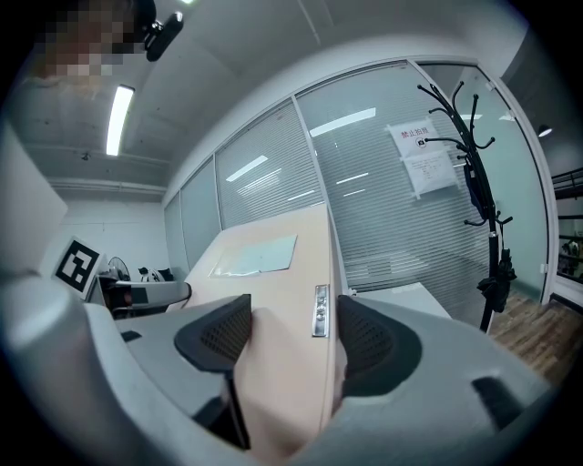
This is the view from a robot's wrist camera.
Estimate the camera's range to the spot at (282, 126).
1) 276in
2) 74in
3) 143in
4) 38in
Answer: 4) 38in
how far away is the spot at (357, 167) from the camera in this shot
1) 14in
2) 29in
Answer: 2) 29in
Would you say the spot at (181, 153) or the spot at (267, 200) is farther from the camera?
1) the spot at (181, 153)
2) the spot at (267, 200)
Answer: 1) the spot at (181, 153)
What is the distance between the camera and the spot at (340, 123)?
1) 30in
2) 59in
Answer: 1) 30in
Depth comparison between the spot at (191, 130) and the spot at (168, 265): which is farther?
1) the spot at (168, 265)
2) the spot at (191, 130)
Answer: 1) the spot at (168, 265)
